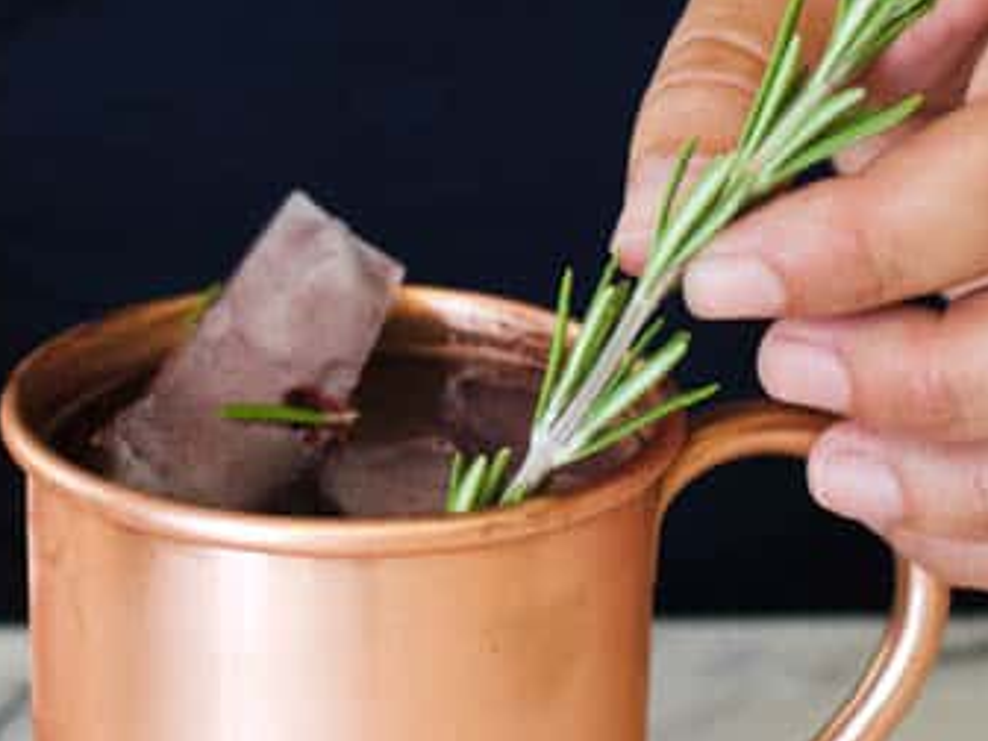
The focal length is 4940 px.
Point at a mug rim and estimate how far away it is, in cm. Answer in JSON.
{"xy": [286, 530], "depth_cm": 59.6}
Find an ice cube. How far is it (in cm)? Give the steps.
Location: (257, 357)
Endpoints: (157, 492), (357, 236)
Size in pixels = sqrt((357 - 157)^2 + (492 - 236)^2) = 325 px
Physical size ≈ 4.2 cm
Distance = focal length * physical size / size in pixels = 4940 * 4.2 / 325 = 63.8 cm
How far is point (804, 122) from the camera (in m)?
0.629
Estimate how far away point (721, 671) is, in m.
0.808
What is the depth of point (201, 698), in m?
0.610
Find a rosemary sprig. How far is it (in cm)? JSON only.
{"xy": [771, 136], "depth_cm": 63.2}
